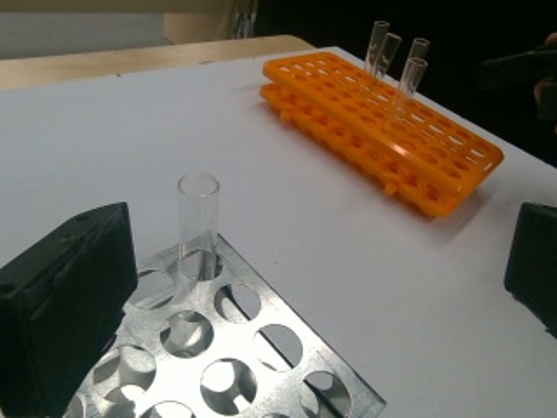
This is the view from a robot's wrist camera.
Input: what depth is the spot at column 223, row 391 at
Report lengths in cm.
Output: ~12.3cm
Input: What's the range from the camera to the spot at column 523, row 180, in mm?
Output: ~452mm
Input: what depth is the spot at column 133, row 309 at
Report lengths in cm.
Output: ~13.6cm
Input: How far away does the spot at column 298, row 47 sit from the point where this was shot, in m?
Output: ~0.672m
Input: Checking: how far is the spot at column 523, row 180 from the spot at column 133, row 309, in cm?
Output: ~47.5cm
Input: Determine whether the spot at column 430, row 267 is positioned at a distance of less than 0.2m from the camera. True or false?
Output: false
